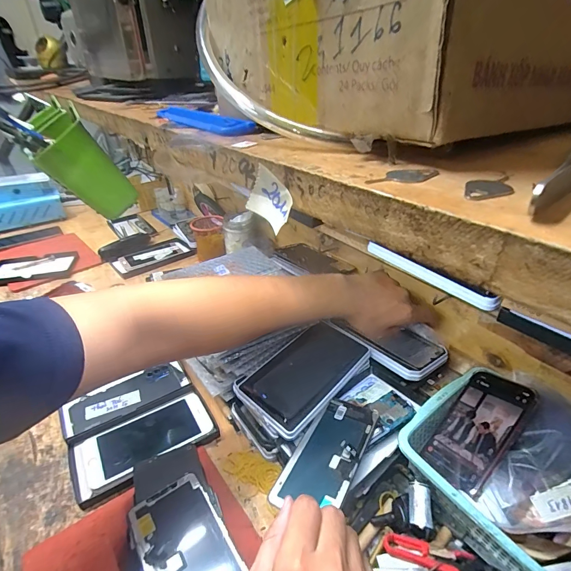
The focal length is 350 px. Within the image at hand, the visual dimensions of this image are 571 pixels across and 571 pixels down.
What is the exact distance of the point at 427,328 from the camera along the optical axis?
0.49 meters

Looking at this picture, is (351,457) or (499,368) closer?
(351,457)

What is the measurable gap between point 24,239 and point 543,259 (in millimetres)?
1196

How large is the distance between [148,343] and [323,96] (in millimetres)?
255

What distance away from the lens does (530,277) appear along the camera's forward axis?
0.09 meters

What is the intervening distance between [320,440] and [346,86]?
382 millimetres

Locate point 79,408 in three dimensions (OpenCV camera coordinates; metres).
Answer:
(-0.298, 0.179, 0.511)

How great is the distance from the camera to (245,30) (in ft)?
0.60

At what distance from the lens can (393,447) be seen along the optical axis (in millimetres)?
411

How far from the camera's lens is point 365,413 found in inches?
17.38

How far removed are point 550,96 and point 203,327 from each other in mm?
308

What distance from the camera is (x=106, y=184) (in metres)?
0.46

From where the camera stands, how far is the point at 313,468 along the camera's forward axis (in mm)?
387

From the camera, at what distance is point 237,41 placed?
0.625 feet

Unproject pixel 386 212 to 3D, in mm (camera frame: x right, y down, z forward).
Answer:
(33, -24, 116)

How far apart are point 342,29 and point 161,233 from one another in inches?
37.12

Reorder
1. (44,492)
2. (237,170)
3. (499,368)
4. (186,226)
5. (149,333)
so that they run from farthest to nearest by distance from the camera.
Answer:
(186,226) → (499,368) → (44,492) → (149,333) → (237,170)

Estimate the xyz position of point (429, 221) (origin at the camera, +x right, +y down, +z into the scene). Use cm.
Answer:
(4.3, -1.9, 10.5)

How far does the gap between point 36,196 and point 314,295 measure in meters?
1.02

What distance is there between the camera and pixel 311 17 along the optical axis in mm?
150

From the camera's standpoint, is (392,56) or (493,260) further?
(392,56)

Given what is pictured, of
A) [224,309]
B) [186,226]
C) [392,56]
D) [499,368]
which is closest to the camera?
[392,56]

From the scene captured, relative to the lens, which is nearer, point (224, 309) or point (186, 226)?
point (224, 309)
